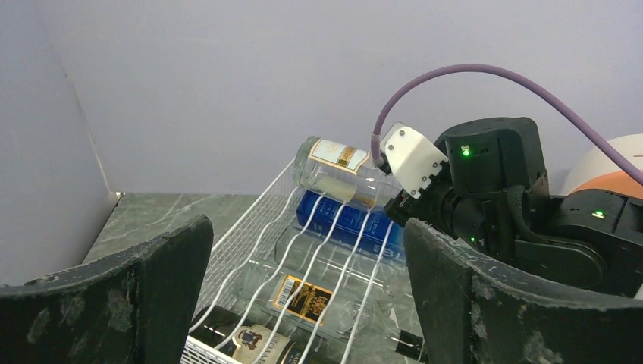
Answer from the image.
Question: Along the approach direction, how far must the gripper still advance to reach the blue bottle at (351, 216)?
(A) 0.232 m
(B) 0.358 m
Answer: (A) 0.232 m

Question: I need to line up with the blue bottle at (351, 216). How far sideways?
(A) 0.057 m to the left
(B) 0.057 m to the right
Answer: (B) 0.057 m to the right

